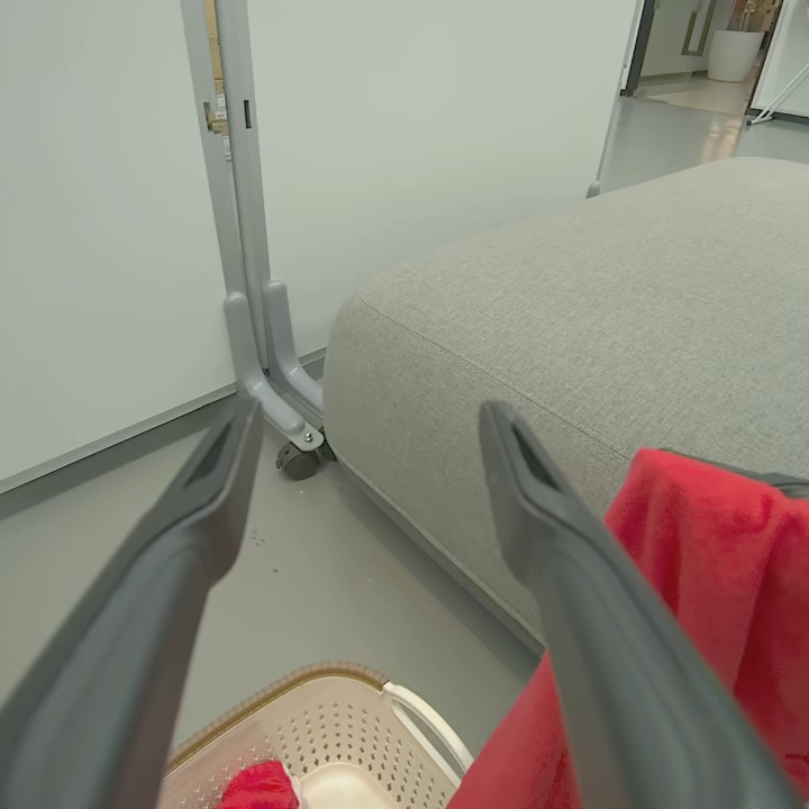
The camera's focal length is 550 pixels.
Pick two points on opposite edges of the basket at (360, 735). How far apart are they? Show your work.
Physical span ≈ 19.9 cm
Endpoints: (193, 735), (457, 735)
Span in pixels = 457 − 193 = 264 px
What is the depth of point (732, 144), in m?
2.649
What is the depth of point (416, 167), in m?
0.954
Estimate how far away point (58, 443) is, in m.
0.765
